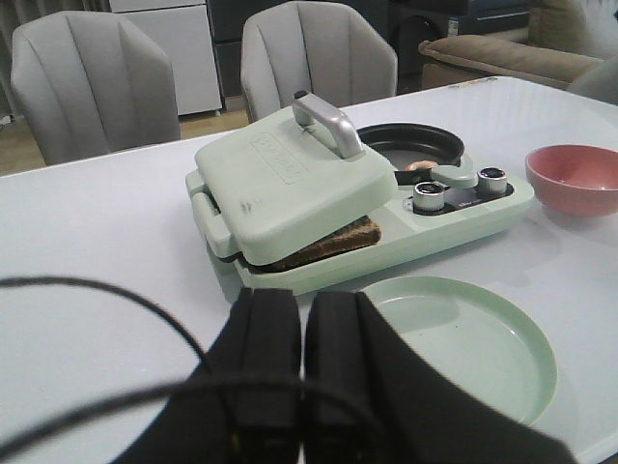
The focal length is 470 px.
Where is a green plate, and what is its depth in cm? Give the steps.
Pixel: (454, 348)
Opposite edges: (390, 278), (554, 392)
Apparent span = sqrt((554 - 390)**2 + (392 - 278)**2) = 200 px
Physical span ~ 16.9 cm
Depth = focal length * physical span / apparent span = 470 * 16.9 / 200 = 39.7 cm
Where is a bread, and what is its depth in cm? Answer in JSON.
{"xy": [327, 245], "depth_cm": 44.4}
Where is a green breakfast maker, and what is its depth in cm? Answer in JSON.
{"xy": [367, 209], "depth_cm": 44.2}
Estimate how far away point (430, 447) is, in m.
0.06
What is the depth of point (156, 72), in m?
1.60
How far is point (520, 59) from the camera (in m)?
1.54
